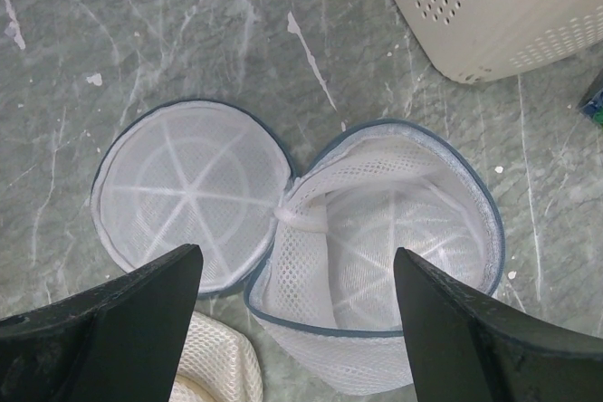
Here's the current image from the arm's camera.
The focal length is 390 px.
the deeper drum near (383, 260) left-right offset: 64 millimeters right
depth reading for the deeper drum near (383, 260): 328 millimeters
